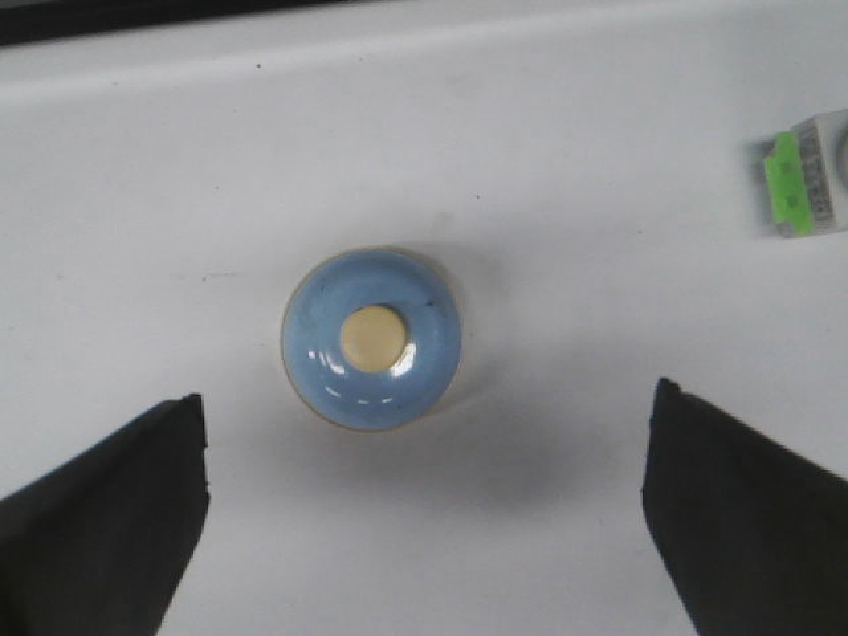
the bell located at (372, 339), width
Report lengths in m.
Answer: 0.058 metres.
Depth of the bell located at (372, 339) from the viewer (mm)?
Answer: 198 millimetres.
